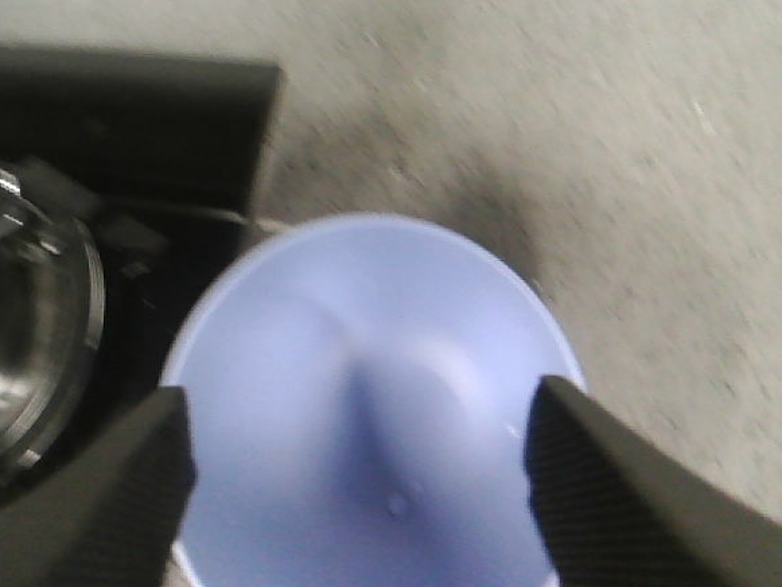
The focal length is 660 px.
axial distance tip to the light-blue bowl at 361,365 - 5.9 in
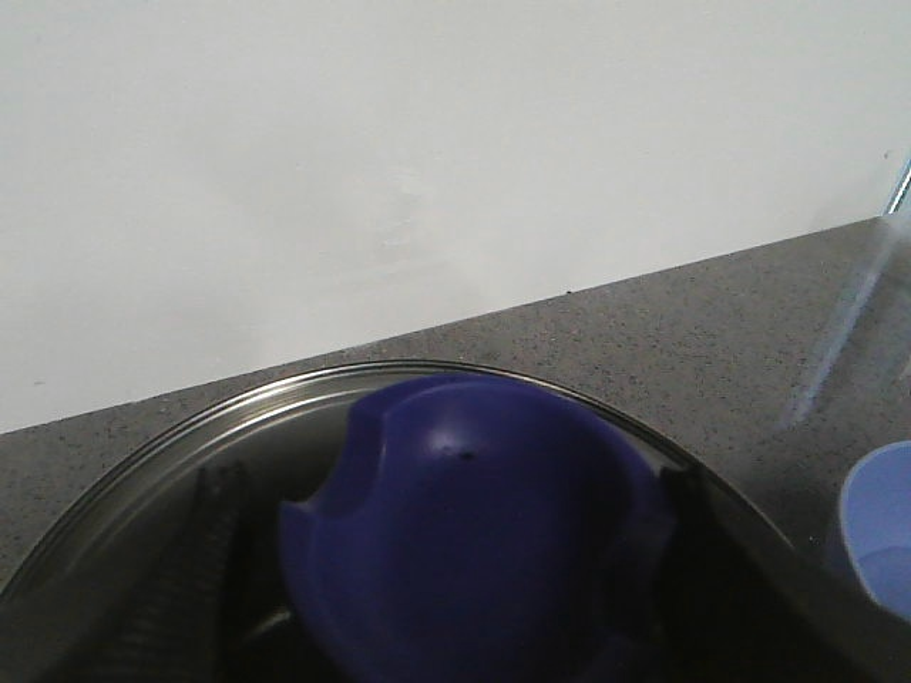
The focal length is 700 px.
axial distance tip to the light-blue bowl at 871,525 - 6.5 in
